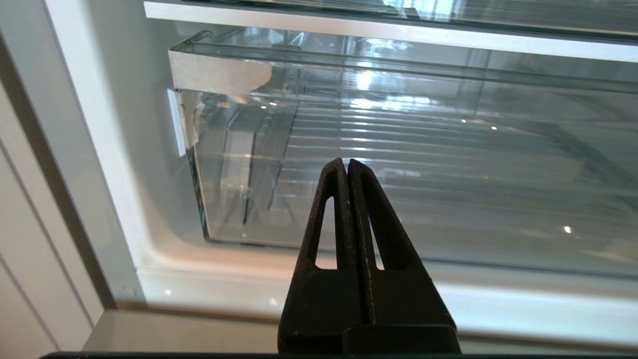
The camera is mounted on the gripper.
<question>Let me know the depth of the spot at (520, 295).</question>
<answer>Roughly 25.6cm.</answer>
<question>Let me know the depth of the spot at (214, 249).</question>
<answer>Roughly 25.8cm.</answer>
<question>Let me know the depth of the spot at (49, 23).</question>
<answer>Roughly 16.8cm.</answer>
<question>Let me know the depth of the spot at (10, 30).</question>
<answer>Roughly 16.7cm.</answer>
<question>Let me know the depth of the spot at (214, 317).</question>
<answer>Roughly 26.2cm.</answer>
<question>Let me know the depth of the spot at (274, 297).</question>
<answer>Roughly 26.1cm.</answer>
